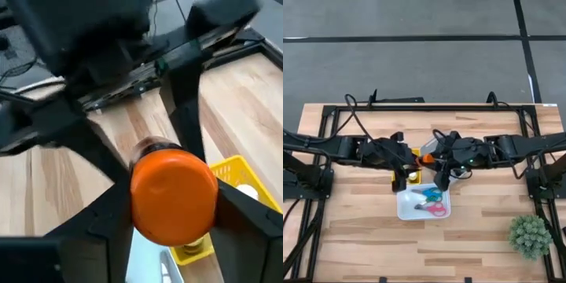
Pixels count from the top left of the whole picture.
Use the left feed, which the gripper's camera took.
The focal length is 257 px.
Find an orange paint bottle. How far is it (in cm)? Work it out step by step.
Location: (174, 195)
Opposite edges: (129, 191), (218, 191)
Span in pixels = 218 − 129 = 89 px
Actual span ≈ 3.0 cm
Depth = focal length × actual span / span in pixels = 257 × 3.0 / 89 = 8.7 cm
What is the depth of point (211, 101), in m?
0.551
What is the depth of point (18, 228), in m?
0.438
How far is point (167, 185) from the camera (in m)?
0.085
